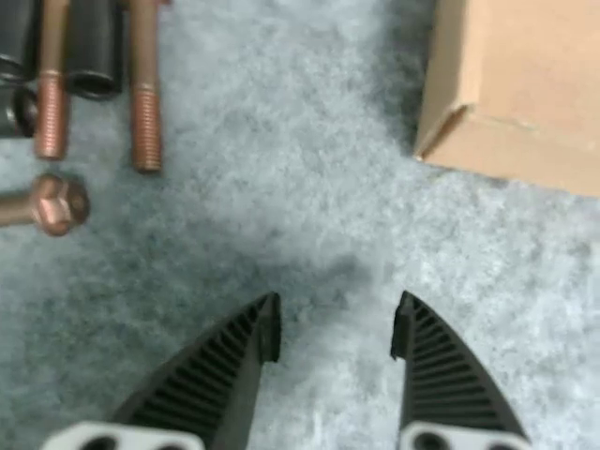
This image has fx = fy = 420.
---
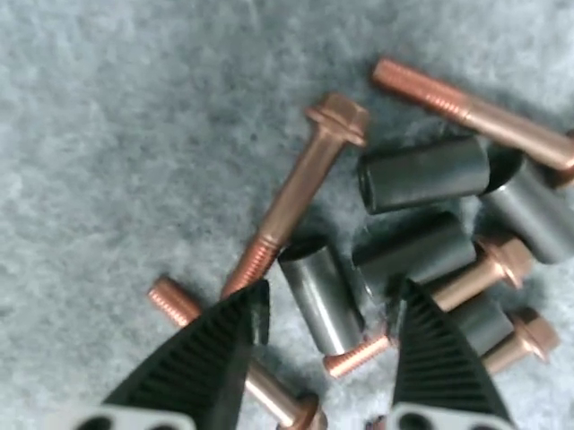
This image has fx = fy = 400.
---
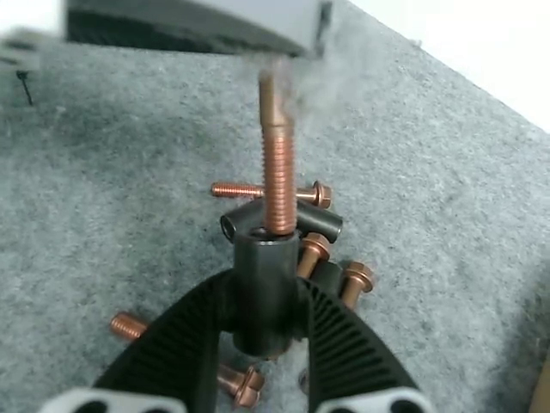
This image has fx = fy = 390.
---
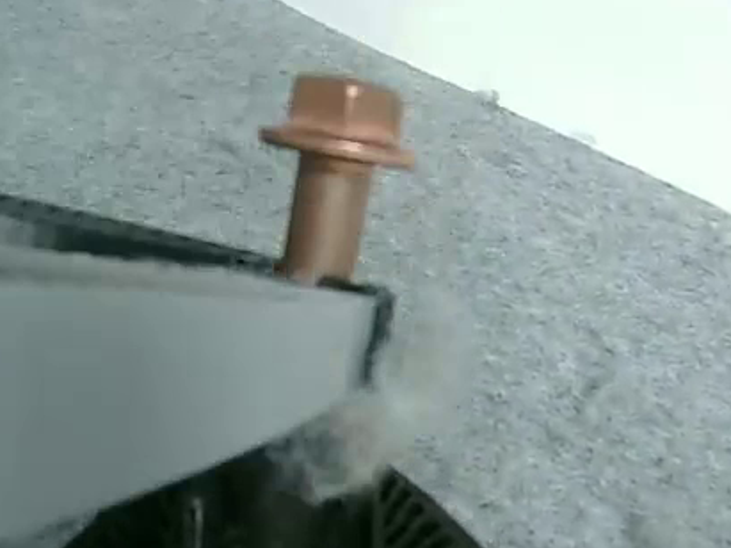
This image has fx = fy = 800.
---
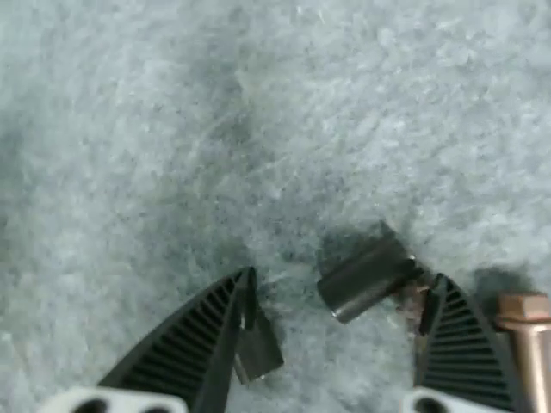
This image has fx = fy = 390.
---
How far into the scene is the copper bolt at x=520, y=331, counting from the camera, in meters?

0.114

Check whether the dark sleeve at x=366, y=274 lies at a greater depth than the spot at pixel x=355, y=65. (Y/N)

N

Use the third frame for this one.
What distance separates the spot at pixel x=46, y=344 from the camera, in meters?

0.162

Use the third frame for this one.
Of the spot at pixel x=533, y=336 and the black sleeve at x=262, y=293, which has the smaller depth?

black sleeve at x=262, y=293

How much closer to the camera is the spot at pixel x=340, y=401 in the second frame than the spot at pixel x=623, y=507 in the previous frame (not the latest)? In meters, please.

0.125

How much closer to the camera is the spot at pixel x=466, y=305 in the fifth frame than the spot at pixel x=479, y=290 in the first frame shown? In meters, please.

0.037

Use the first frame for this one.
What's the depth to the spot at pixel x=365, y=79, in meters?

0.154

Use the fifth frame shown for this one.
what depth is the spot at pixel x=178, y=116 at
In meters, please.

0.177

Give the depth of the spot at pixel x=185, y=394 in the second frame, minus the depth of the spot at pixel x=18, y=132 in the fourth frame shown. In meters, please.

-0.272

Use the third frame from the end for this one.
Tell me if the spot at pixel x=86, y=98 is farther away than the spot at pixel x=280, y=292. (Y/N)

Y

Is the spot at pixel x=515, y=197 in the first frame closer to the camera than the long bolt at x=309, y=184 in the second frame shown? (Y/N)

N

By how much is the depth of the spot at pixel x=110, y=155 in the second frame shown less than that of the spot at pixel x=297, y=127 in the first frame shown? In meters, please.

0.044

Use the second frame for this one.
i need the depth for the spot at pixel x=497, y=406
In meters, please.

0.077

